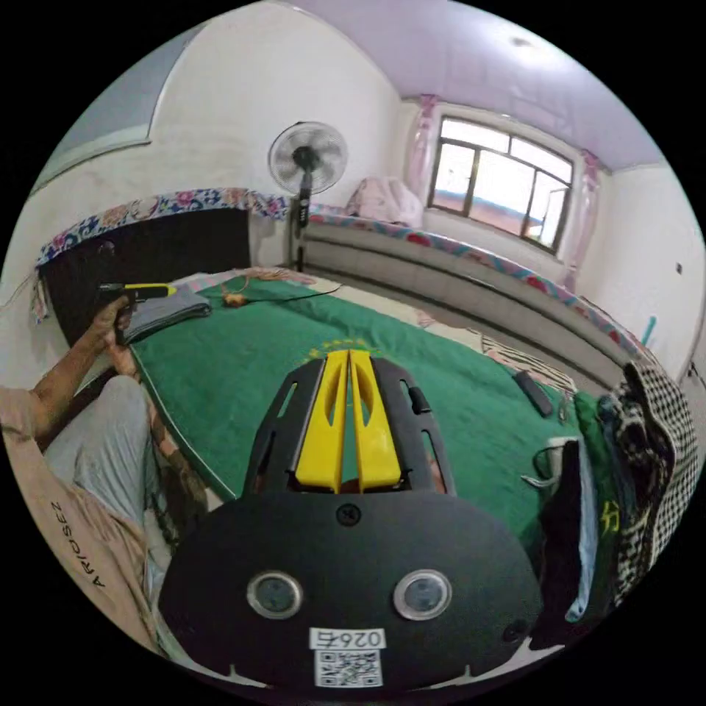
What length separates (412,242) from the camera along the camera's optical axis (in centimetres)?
111.5

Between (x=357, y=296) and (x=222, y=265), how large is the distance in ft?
3.02

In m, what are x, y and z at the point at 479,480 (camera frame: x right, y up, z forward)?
(0.224, -0.219, 0.297)

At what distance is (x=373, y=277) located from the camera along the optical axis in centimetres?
134.2

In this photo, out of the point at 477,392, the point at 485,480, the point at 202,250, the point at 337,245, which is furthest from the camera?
the point at 337,245

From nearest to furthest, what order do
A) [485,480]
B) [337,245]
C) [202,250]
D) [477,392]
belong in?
[485,480] → [477,392] → [202,250] → [337,245]

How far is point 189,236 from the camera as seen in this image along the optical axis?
797mm

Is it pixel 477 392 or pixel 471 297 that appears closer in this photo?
pixel 477 392

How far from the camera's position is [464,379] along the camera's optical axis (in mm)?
507

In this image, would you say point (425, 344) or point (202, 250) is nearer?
point (425, 344)

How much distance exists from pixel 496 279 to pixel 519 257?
6.781 ft

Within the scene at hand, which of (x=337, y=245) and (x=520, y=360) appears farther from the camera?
(x=337, y=245)

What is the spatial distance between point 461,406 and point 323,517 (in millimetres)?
475

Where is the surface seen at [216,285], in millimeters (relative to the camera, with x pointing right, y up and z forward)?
(-718, 378, 881)

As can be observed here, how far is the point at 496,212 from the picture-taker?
2019 millimetres

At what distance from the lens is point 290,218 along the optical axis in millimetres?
1372

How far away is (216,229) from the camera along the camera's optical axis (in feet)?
3.00

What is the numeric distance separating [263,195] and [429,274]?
4.014 feet

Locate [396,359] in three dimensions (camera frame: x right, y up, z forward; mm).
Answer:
(106, 0, 547)

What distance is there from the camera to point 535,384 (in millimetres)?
504

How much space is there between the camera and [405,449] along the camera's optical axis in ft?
0.22

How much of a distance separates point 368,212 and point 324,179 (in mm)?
1007

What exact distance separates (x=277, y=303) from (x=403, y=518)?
0.83 meters
